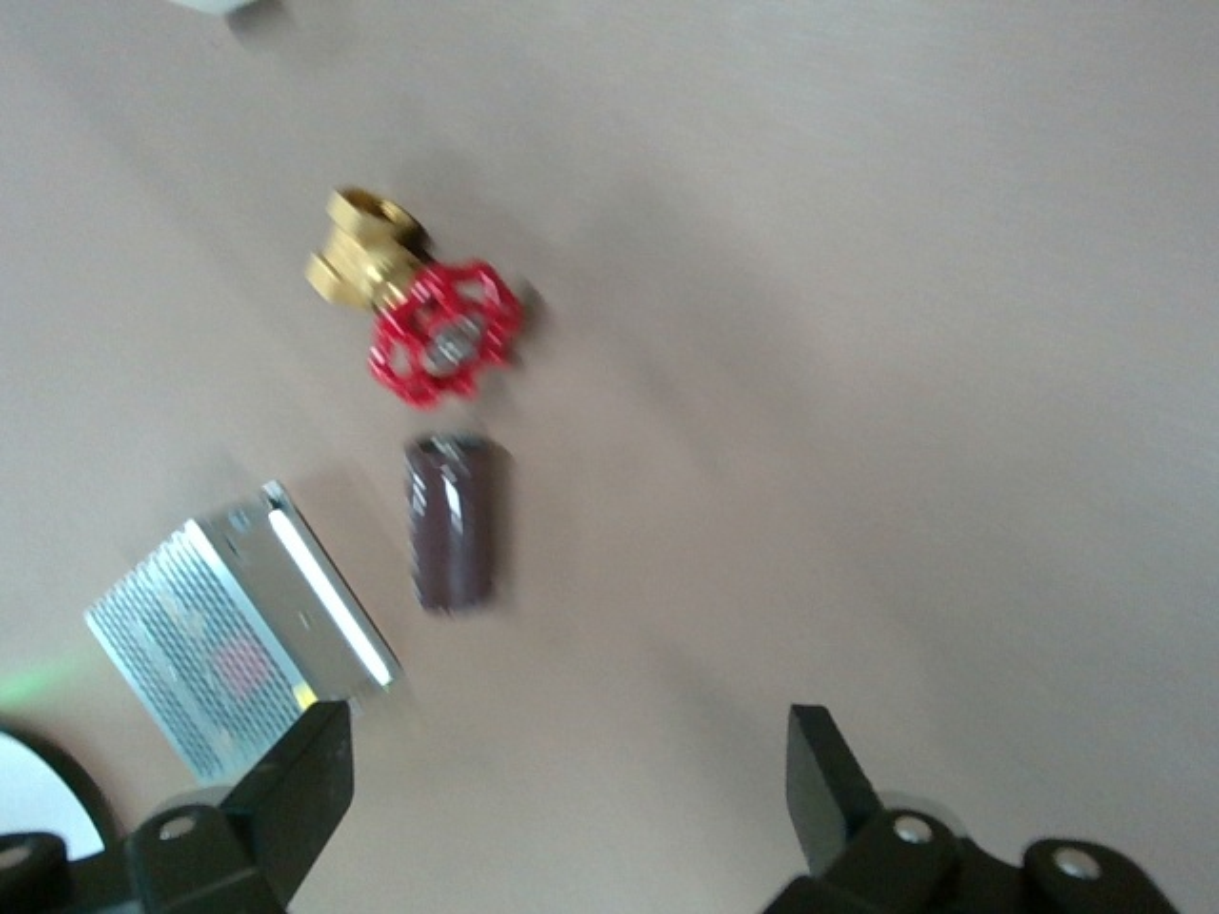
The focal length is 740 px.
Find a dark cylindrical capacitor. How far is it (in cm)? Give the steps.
Pixel: (450, 467)
Opposite edges: (451, 435), (451, 610)
Apparent size = 610 − 435 = 175 px
Physical size ≈ 6.4 cm
Depth = focal length × physical size ÷ apparent size = 740 × 6.4 ÷ 175 = 27.1 cm
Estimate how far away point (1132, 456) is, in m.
0.196
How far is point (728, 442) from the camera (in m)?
0.238
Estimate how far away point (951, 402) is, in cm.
20.9
